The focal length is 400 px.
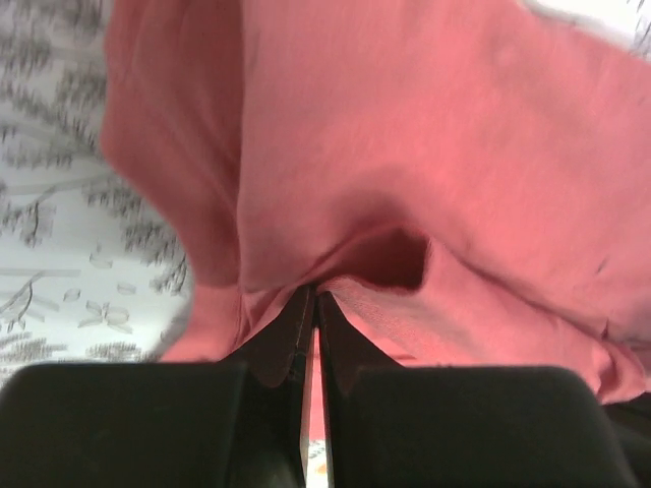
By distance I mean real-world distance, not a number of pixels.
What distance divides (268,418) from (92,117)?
0.09 metres

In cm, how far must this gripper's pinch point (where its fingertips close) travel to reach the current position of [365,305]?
2.0

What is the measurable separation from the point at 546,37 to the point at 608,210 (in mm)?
89

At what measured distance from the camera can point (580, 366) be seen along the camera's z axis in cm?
20.4

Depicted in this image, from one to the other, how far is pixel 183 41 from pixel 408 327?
119 mm

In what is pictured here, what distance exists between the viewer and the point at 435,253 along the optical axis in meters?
0.14

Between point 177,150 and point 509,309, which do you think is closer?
point 177,150

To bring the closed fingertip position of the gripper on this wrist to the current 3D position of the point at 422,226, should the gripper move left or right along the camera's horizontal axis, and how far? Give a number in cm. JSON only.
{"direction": "right", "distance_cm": 3.8}

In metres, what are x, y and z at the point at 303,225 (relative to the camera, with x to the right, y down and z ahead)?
(-0.004, -0.007, 0.121)

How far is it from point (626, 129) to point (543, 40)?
0.05 m

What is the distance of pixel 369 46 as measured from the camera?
0.09m

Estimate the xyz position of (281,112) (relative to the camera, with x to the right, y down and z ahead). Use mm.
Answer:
(-9, -32, 94)

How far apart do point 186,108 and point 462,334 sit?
0.415 ft

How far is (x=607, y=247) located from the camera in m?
0.17

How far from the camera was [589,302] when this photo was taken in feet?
0.64

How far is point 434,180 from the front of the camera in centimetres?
12.8

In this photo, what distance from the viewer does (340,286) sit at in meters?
0.14

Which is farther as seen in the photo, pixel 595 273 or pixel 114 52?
pixel 595 273

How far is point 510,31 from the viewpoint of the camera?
9.6cm

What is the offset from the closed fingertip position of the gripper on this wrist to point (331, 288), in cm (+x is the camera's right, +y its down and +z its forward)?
(0.6, -0.4, -1.0)

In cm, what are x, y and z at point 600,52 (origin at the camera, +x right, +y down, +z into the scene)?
(7.5, -5.2, 10.4)

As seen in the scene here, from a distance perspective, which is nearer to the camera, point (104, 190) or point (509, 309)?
point (104, 190)

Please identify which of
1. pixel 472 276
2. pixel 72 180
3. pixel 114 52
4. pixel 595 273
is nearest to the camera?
pixel 114 52

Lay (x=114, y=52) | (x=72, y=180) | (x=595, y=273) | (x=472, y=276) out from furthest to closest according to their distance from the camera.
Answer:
(x=595, y=273) → (x=472, y=276) → (x=72, y=180) → (x=114, y=52)

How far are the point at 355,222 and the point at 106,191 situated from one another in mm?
74

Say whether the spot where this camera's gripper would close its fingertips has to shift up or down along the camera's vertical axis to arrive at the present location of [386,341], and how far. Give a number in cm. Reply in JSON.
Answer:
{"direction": "down", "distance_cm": 1.9}

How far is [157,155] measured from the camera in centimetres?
10.3
